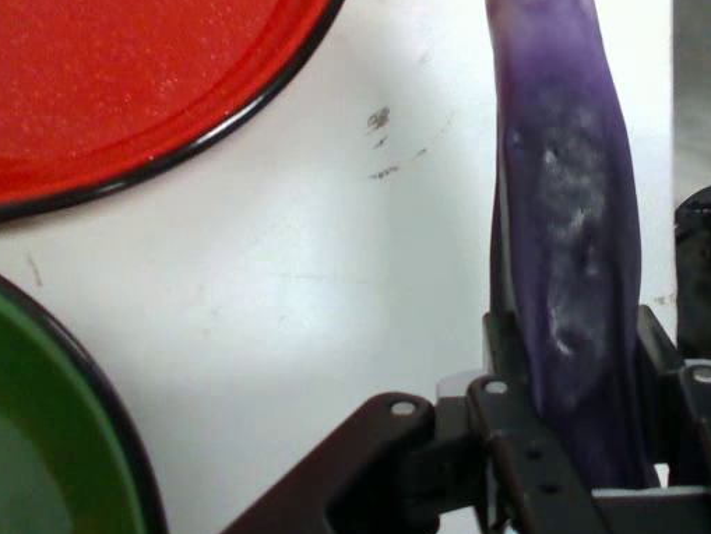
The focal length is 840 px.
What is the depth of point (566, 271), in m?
0.164
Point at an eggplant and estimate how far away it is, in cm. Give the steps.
Pixel: (563, 235)
Opposite edges: (502, 212), (636, 200)
Size in the image = sqrt((636 - 502)^2 + (212 - 200)^2) = 135 px
True size ≈ 2.7 cm
Depth = focal length * true size / size in the image = 840 * 2.7 / 135 = 16.8 cm
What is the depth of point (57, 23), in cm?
27.0
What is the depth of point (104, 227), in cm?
26.6
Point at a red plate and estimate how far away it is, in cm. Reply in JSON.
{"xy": [129, 52], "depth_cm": 27.1}
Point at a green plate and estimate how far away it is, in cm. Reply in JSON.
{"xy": [44, 457], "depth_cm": 23.2}
